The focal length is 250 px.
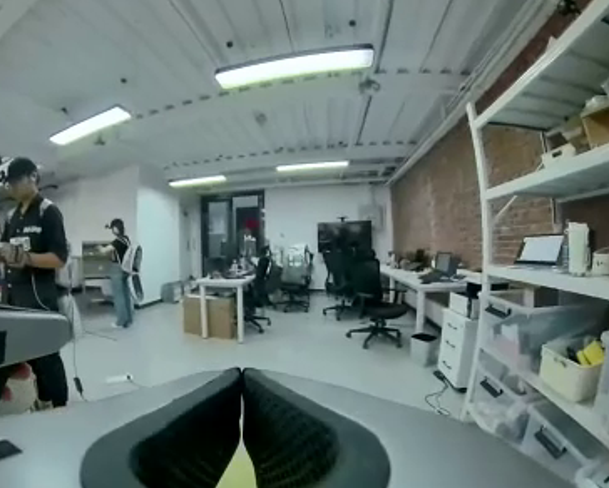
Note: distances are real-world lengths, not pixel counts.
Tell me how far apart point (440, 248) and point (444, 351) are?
1666 millimetres

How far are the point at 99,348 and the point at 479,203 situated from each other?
430.2cm

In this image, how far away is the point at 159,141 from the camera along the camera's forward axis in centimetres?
328.4

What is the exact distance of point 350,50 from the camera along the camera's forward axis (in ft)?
5.027

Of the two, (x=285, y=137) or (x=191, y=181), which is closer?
(x=285, y=137)

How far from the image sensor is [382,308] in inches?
109.19

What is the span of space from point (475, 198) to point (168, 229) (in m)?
5.136

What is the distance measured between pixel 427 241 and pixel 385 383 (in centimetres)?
239.7

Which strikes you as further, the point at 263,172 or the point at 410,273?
the point at 263,172

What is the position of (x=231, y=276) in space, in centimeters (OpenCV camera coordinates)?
(-94.7, 43.3, 320.1)

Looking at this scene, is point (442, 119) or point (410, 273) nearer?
point (442, 119)

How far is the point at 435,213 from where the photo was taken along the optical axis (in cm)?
343.2

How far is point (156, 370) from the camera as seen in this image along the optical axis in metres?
1.886

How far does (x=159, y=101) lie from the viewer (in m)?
2.307

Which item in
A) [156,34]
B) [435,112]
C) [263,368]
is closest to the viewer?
[156,34]

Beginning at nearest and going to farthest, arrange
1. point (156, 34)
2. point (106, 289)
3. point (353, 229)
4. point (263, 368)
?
point (156, 34) < point (263, 368) < point (106, 289) < point (353, 229)

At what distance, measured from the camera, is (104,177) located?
3.879m

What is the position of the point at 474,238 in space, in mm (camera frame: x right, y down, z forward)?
(1764, -65, 2491)

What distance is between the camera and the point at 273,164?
14.320ft

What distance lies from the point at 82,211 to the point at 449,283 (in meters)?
6.101

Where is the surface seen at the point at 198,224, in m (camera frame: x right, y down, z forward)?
(-2.251, -0.426, 5.055)

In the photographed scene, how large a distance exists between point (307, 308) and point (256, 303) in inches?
52.91

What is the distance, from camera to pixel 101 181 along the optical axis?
387.7cm
